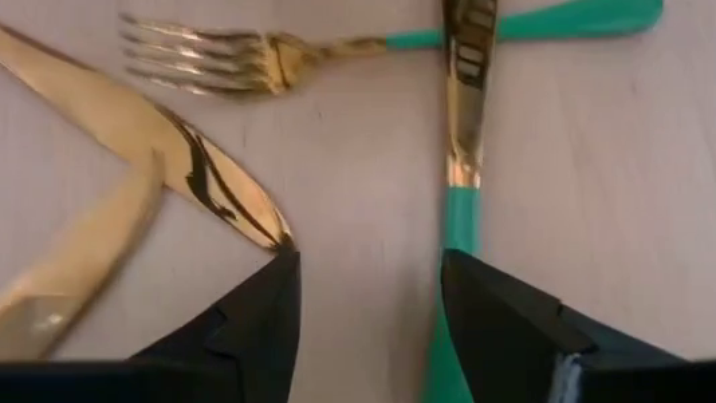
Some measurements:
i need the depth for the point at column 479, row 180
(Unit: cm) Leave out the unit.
14.1

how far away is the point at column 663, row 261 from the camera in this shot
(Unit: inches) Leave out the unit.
5.7

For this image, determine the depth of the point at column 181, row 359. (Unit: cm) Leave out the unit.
5.7

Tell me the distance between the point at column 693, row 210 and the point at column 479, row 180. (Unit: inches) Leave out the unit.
2.9

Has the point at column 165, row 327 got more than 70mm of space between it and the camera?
yes

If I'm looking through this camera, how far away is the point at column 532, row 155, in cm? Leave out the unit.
14.7

